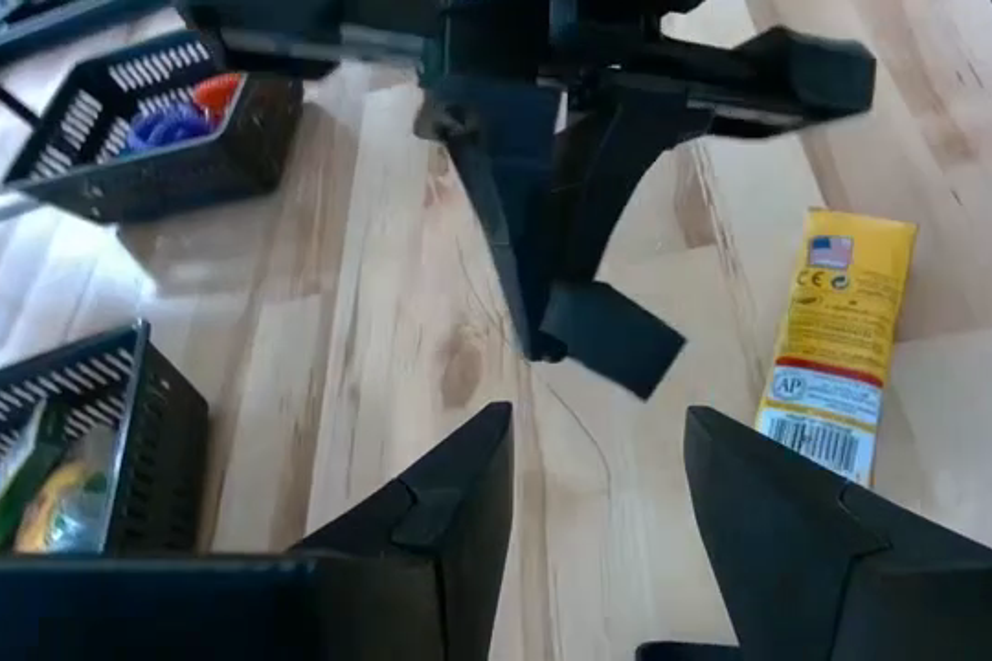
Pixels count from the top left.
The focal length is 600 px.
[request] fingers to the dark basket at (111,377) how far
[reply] 24.5cm
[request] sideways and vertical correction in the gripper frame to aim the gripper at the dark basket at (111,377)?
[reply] 19.7cm left, then 4.9cm down
